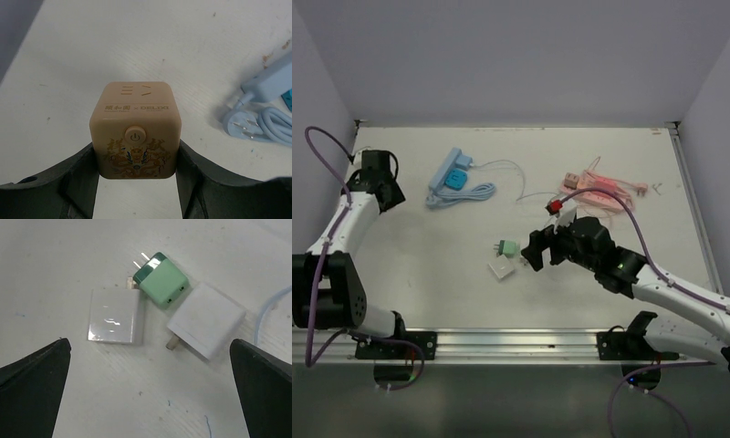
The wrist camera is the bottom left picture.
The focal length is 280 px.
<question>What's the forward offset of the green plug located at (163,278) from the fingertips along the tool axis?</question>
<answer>12.4 centimeters</answer>
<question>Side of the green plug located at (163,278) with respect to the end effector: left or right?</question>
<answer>right</answer>
